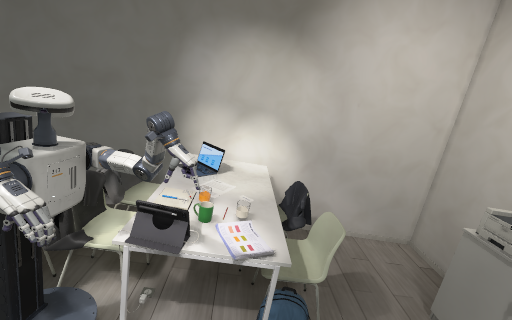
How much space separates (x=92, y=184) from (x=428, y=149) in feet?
10.641

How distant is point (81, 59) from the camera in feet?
8.354

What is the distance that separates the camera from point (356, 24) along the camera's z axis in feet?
8.359

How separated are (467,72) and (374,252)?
6.949ft

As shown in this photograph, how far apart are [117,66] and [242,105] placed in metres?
1.274

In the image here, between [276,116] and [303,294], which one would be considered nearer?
[303,294]

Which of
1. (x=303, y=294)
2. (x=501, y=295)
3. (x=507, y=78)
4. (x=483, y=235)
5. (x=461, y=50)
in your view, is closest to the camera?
(x=501, y=295)

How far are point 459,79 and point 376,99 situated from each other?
87.1 cm

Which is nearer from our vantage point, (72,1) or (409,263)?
(72,1)

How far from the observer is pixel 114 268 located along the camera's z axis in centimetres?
200.4

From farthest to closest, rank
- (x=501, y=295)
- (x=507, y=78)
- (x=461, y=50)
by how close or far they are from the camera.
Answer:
(x=461, y=50) > (x=507, y=78) > (x=501, y=295)

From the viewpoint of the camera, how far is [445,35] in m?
2.603

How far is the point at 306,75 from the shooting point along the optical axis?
104.69 inches

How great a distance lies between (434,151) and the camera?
2925 millimetres

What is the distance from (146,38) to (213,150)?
1.291 metres

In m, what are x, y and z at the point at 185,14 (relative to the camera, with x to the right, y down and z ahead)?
(-0.663, -1.368, 2.473)

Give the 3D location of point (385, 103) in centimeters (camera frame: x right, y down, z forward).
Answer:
(136.0, -59.3, 276.3)

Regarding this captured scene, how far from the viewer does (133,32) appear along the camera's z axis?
2.499m

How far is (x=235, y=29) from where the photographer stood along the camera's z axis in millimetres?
2523

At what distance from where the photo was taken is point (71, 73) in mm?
2577

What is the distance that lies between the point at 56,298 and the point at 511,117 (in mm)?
3526

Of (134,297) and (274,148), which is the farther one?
(274,148)

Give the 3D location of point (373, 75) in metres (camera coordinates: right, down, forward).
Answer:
(1.198, -0.861, 2.682)
